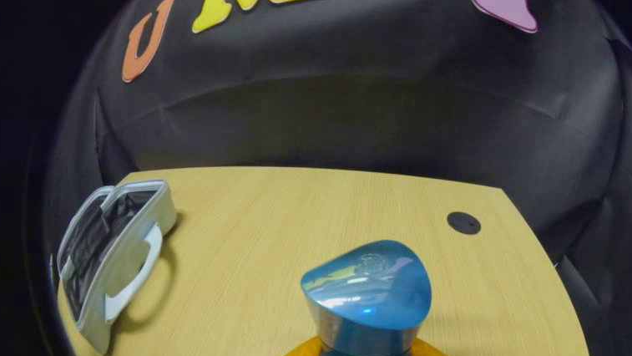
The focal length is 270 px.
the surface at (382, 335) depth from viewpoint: 2.7 inches
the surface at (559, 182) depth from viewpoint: 16.5 inches
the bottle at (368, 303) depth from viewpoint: 2.8 inches
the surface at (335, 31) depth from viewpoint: 15.6 inches
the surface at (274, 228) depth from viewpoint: 14.2 inches
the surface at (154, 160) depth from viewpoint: 23.7 inches
